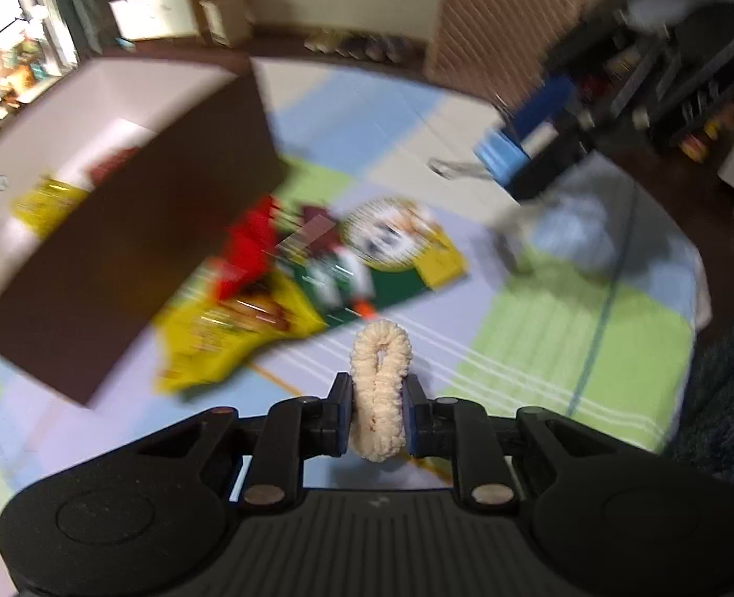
Measured in 3D, the distance from pixel (697,327) to the cloth at (569,352) is 13.5 cm.
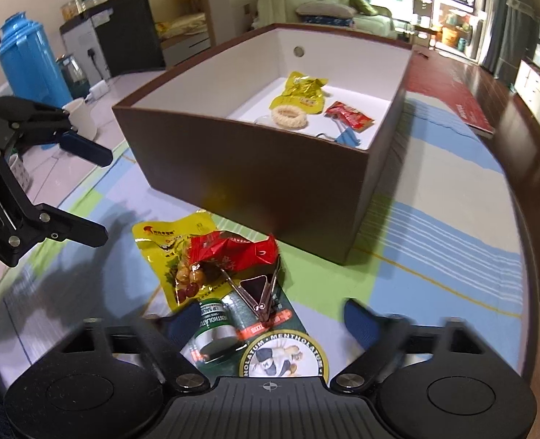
Measured in 3D, the distance from the Mentholatum lip-balm card at (255,334) to the blue binder clip at (347,136) is 25.5 cm.
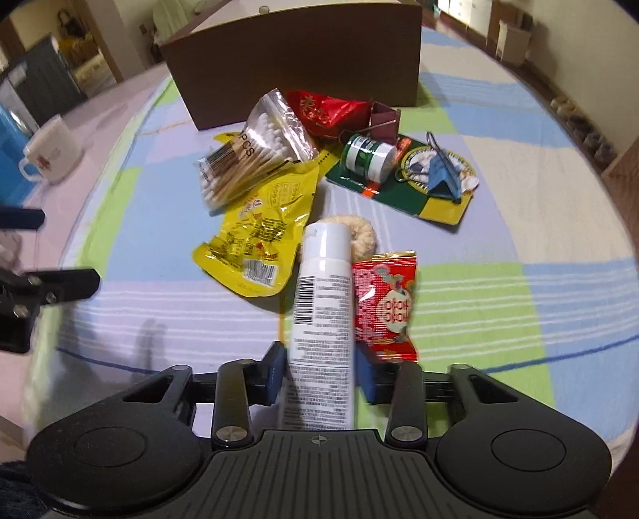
Measured in 3D, the distance from pixel (353,366) to the checked tablecloth at (499,304) is 11.8 cm.
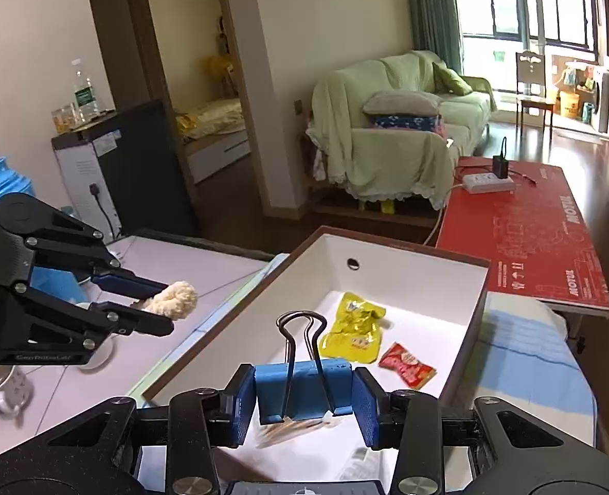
Measured in 3D, the distance from the white open box at (414,257) to the pink table at (74,390) is 55.0 cm.
